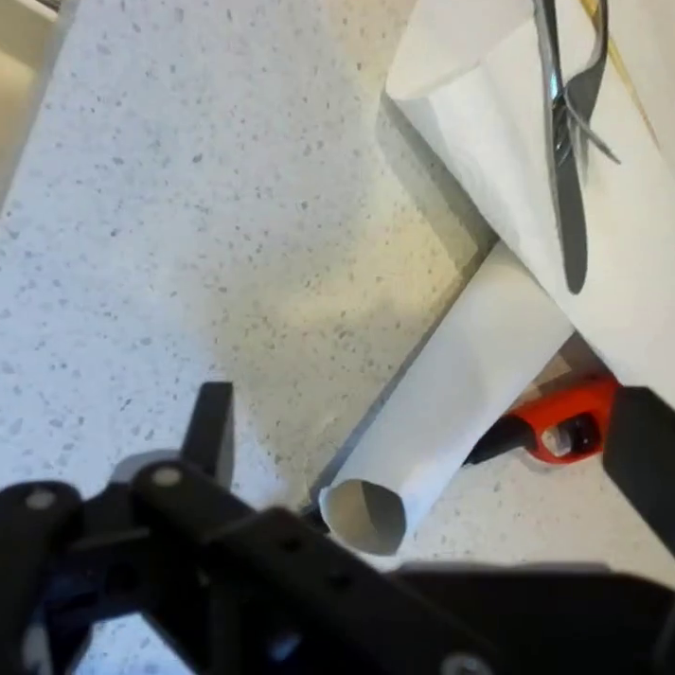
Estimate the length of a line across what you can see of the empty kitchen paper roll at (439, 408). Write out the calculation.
True size ≈ 3.9 cm
Opposite edges: (401, 378), (478, 438)
Size in pixels = √((478 - 401)² + (438 - 378)²) = 98 px
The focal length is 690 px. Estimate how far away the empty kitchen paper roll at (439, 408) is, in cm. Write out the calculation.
Depth = focal length · true size / size in pixels = 690 · 3.9 / 98 = 27.5 cm
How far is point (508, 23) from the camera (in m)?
0.37
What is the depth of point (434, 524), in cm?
32.1
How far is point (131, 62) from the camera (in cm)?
24.6
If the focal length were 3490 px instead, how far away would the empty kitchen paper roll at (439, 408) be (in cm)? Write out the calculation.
Depth = focal length · true size / size in pixels = 3490 · 3.9 / 98 = 138.9 cm
